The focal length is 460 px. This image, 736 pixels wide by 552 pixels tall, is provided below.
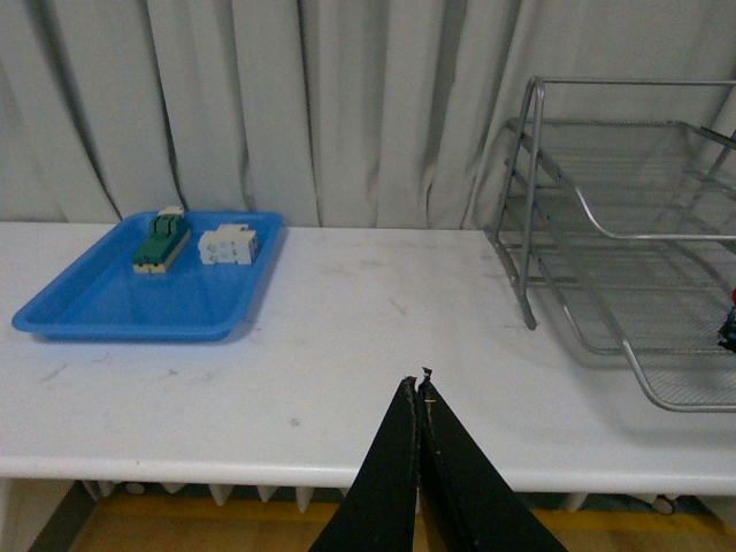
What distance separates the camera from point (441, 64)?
1.968 feet

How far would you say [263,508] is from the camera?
115.7 centimetres

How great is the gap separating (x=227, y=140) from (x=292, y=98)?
0.11 m

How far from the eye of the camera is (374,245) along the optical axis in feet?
2.37

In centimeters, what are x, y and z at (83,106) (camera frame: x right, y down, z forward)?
(-40.5, -25.1, 64.7)

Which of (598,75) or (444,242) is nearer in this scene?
(598,75)

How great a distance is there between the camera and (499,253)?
695 millimetres

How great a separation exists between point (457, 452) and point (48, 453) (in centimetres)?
44.7

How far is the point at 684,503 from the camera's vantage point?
3.930 feet

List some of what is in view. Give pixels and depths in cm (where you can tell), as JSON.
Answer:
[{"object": "rack", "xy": [679, 397]}, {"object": "button", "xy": [730, 328], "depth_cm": 37.9}]

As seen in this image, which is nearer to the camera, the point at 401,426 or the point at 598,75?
the point at 401,426

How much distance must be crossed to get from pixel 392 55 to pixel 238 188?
297 mm

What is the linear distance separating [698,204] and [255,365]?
2.070 feet

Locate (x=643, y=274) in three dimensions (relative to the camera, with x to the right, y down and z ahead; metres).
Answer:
(0.397, -0.012, 0.656)

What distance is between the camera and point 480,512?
2.51 inches

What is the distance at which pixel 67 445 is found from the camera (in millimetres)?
401

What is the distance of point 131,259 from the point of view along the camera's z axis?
2.063 ft
